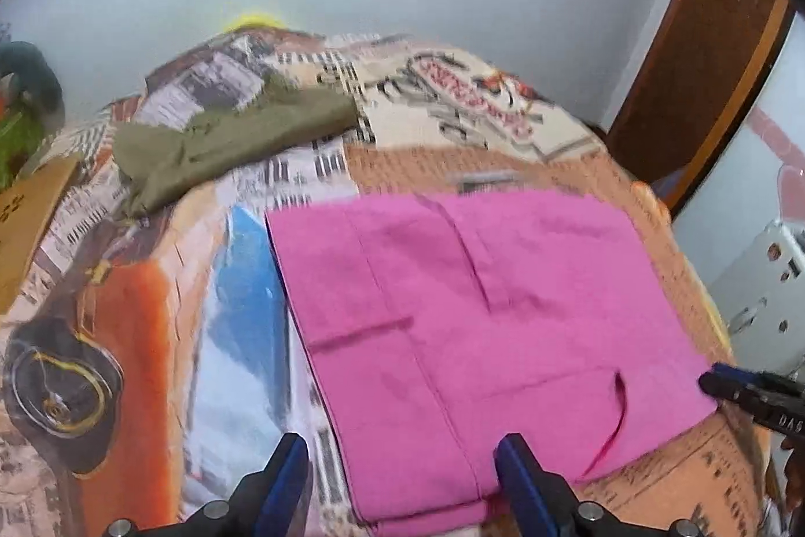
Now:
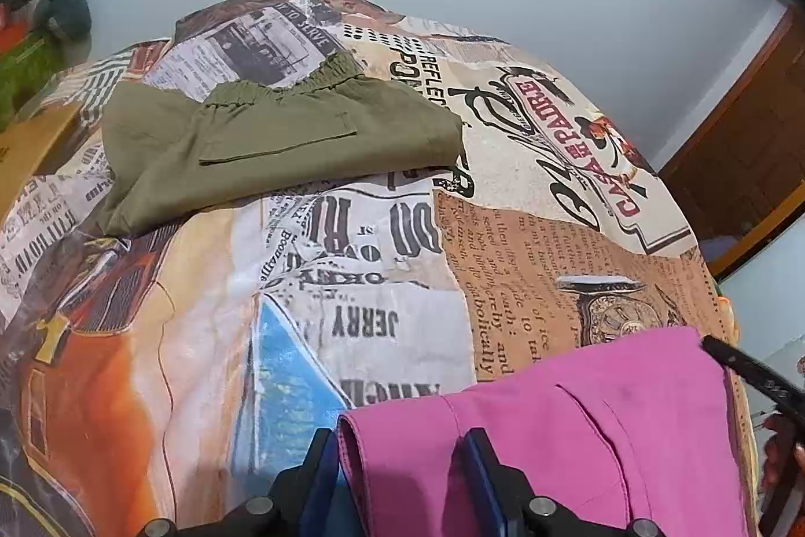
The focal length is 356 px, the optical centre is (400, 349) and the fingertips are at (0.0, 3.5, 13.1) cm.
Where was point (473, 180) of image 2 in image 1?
[374, 133]
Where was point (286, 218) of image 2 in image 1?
[248, 175]
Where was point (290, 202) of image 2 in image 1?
[249, 168]
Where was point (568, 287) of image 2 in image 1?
[454, 182]
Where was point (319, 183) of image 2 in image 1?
[267, 156]
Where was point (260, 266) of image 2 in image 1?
[234, 199]
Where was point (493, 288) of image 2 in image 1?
[391, 190]
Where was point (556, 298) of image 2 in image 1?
[442, 190]
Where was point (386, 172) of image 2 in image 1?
[310, 140]
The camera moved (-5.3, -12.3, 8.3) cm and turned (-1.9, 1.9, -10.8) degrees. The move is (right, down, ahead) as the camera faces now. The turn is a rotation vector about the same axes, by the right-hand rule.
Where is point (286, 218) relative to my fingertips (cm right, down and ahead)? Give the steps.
In image 1: (248, 175)
Lens distortion: too large to triangulate
Depth ≈ 20.2 cm
Right of the camera ≈ -7.1 cm
Down from the camera ≈ -8.1 cm
Offset = (right, down, depth) - fingertips = (-7.1, -8.1, 20.2) - (0.0, 3.5, 13.1) = (-7.1, -11.6, 7.1) cm
Between the fingers? no
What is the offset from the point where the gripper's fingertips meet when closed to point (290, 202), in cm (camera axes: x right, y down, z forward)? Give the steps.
In image 1: (249, 168)
Lens distortion: too large to triangulate
Depth ≈ 20.8 cm
Right of the camera ≈ -7.1 cm
Down from the camera ≈ -9.5 cm
Offset = (right, down, depth) - fingertips = (-7.1, -9.5, 20.8) - (0.0, 3.5, 13.1) = (-7.1, -13.0, 7.7) cm
Between the fingers? no
